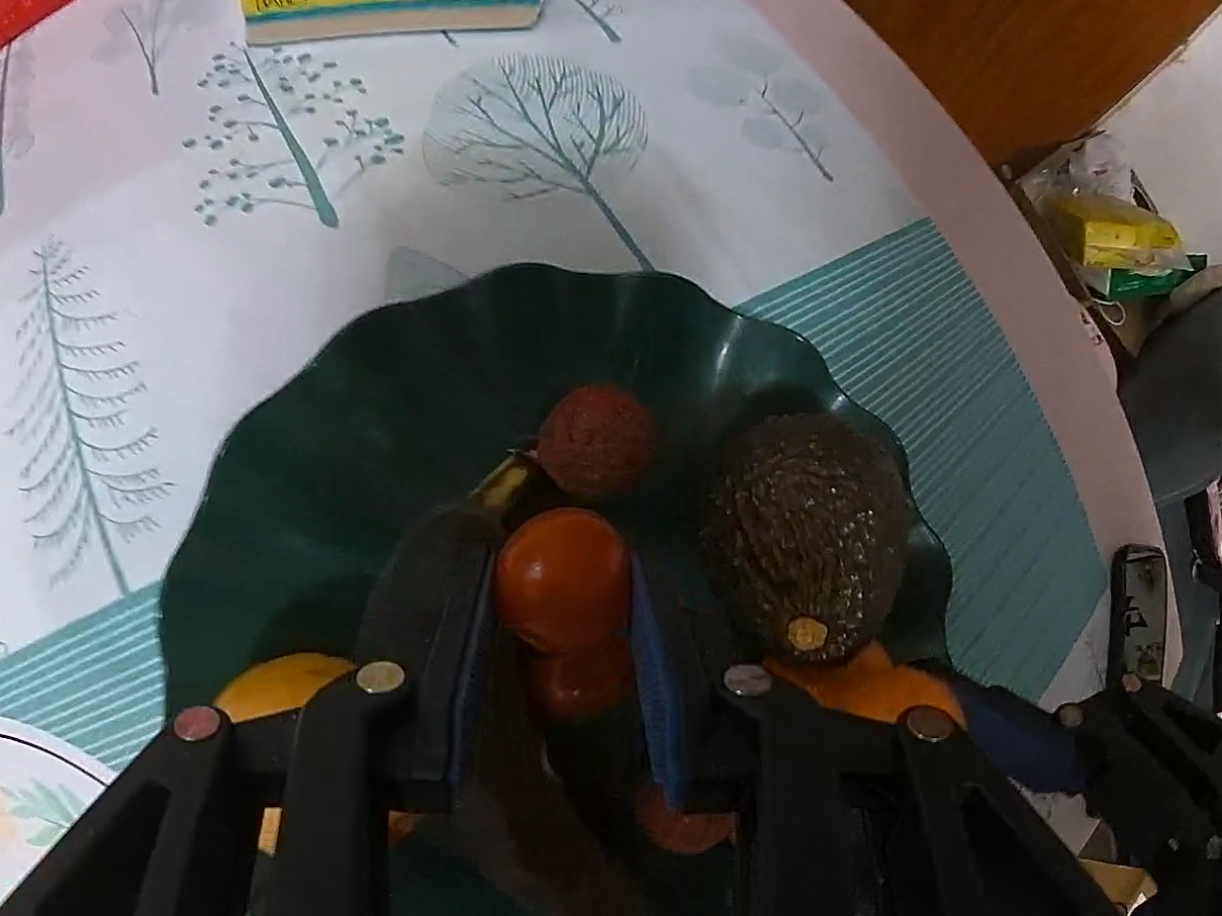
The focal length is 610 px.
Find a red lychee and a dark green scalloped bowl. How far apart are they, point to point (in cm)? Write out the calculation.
Red lychee: pixel (596, 438), depth ~ 15.7 cm
Dark green scalloped bowl: pixel (320, 454), depth ~ 15.3 cm
Gap in the image plane ~ 7.3 cm
Depth gap = 15.7 - 15.3 = 0.4 cm
Straight-line distance = sqrt(gap in the image plane**2 + depth gap**2) = sqrt(7.3**2 + 0.4**2) = 7.3 cm
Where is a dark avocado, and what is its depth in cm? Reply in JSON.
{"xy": [804, 532], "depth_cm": 12.7}
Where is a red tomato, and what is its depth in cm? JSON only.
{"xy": [561, 581], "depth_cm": 10.5}
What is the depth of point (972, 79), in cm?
108.9
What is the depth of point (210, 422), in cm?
16.7
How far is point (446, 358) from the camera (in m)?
0.167
